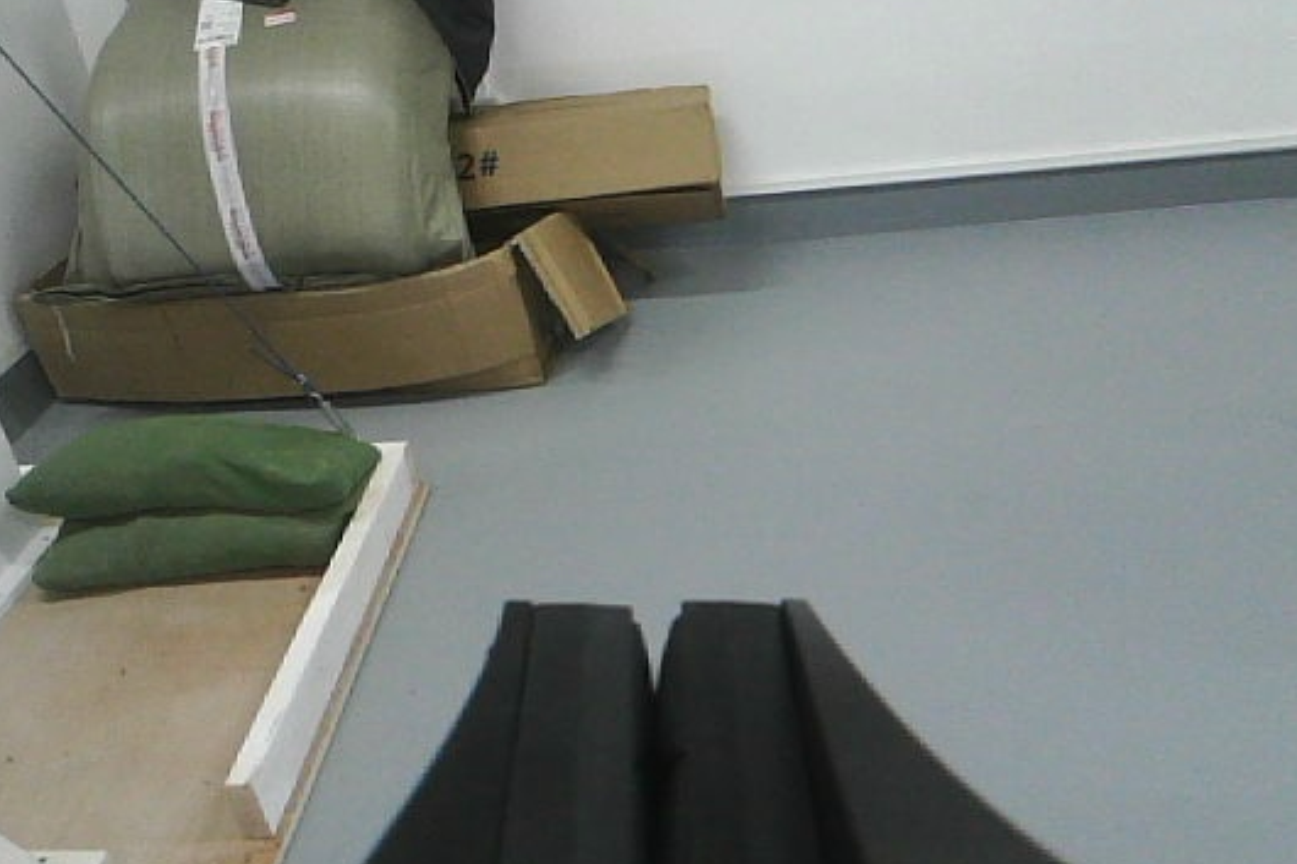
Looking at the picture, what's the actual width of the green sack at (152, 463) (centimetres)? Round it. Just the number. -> 13
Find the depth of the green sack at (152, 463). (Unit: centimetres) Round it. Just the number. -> 162
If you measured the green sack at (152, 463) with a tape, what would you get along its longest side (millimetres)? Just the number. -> 448
